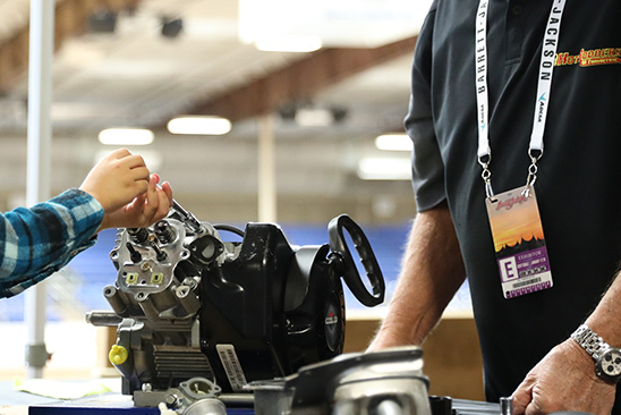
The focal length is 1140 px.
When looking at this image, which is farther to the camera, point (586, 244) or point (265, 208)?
point (265, 208)

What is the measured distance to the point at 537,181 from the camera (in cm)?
184

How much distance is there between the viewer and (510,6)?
1.93m

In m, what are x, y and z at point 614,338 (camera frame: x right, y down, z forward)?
(0.40, 0.17, 1.57)

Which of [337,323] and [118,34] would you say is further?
[118,34]

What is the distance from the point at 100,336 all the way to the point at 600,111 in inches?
78.7

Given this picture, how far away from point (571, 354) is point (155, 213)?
0.57m

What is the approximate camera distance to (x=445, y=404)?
1.25 meters

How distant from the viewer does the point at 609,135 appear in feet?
5.83

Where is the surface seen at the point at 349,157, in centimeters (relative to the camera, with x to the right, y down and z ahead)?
(82, -107, 2427)

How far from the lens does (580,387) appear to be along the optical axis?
1513 mm

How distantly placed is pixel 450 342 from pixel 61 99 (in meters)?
15.4

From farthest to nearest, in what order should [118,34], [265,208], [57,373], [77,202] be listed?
1. [265,208]
2. [118,34]
3. [57,373]
4. [77,202]

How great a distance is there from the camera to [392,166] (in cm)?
2454

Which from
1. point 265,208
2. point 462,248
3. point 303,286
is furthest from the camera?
point 265,208

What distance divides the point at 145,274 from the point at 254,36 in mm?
6273

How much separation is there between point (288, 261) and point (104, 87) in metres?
16.4

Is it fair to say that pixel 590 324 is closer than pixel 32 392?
Yes

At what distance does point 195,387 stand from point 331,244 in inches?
11.1

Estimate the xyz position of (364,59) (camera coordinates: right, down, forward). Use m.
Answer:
(0.67, -1.84, 14.31)

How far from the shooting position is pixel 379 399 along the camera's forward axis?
1.14 metres

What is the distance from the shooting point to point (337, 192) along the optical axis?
24.5 meters

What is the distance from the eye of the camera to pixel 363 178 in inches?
970
